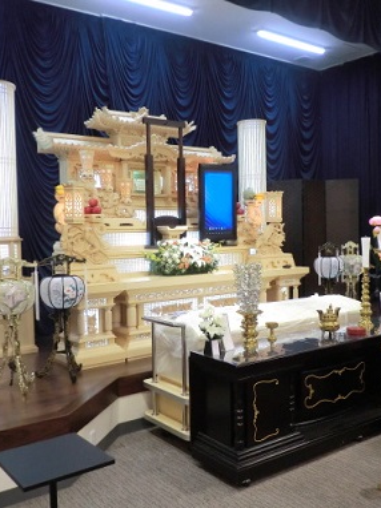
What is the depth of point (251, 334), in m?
3.186
